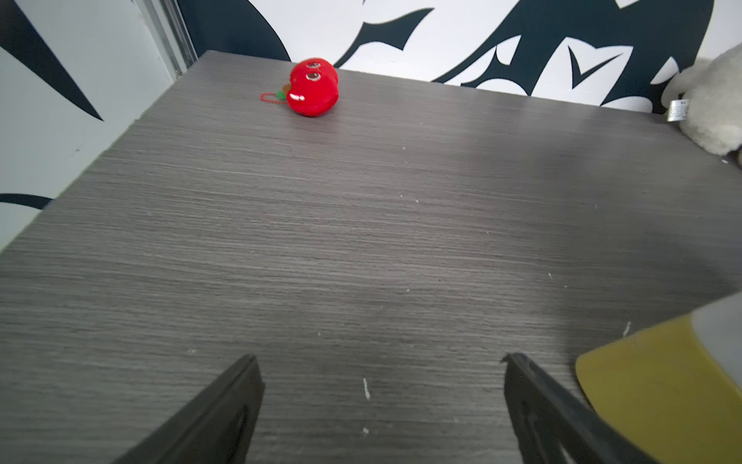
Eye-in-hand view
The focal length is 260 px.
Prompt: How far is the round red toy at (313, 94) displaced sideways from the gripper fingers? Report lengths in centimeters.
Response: 6.8 cm to the left to line up with the round red toy at (313, 94).

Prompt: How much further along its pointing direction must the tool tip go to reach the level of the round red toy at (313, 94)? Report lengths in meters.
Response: I'd say 0.244 m.

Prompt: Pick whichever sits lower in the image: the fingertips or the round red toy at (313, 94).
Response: In the image, the fingertips appear lower than the round red toy at (313, 94).

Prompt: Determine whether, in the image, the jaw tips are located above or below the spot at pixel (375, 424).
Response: The jaw tips appear above the spot at pixel (375, 424) in the image.

